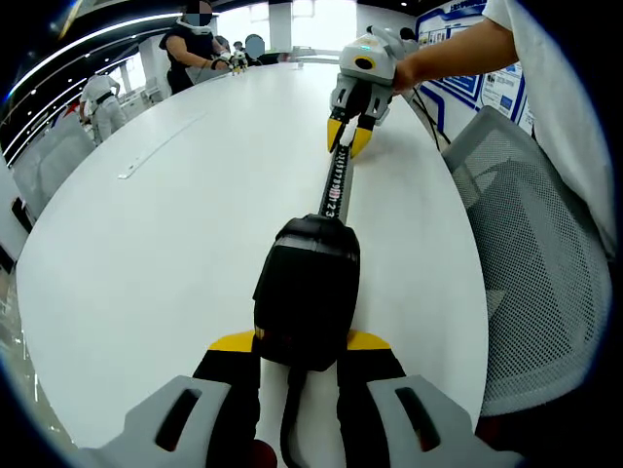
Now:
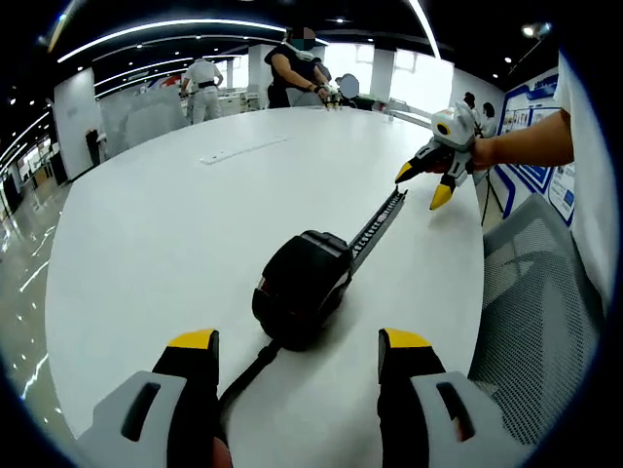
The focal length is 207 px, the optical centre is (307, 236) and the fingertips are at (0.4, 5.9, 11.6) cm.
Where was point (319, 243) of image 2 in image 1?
[315, 243]
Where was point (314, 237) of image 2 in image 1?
[303, 235]
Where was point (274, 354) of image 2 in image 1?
[304, 377]
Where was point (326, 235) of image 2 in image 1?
[310, 223]
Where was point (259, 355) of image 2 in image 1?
[289, 383]
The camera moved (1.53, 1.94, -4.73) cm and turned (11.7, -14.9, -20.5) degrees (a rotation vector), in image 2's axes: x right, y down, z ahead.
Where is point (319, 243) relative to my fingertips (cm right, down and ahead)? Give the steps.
Match in image 1: (315, 243)
Lens distortion: small
Without the rotation = (315, 243) rotated by (-11.7, 14.9, 20.5) degrees = (360, 299)
Shift in y = 299 − 243 = 56 px
Pixels from centre = 299 − 236 = 63 px
Depth = (focal length × move down − pixels from centre × move ahead) / shift = (207 × 1.94 − 63 × (-4.73)) / 56 = (401.58 − (-297.99)) / 56 = 699.57 / 56 = 12.5 cm
Right of the camera = (x − centre x) × depth / focal length = (319 − 307) × 12.5 / 207 = 0.7 cm
Down from the camera = (y − centre y) × depth / focal length = (243 − 236) × 12.5 / 207 = 0.4 cm
Offset = (right, down, depth) − fingertips = (0.7, 0.4, 12.5) − (0.4, 5.9, 11.6) = (0.3, -5.5, 0.9) cm
Would closing now pinch that exact spot? no
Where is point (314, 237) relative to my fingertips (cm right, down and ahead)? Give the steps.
Match in image 1: (303, 235)
Lens distortion: small
Without the rotation = (303, 235) rotated by (-11.7, 14.9, 20.5) degrees = (350, 286)
Shift in y = 286 − 237 = 49 px
Pixels from centre = 286 − 236 = 50 px
Depth = (focal length × move down − pixels from centre × move ahead) / shift = (207 × 1.94 − 50 × (-4.73)) / 49 = (401.58 − (-236.5)) / 49 = 638.08 / 49 = 13.0 cm
Right of the camera = (x − centre x) × depth / focal length = (314 − 307) × 13.0 / 207 = 0.4 cm
Down from the camera = (y − centre y) × depth / focal length = (237 − 236) × 13.0 / 207 = 0.1 cm
Offset = (right, down, depth) − fingertips = (0.4, 0.1, 13.0) − (0.4, 5.9, 11.6) = (0.0, -5.8, 1.4) cm
Would closing now pinch that exact spot? no
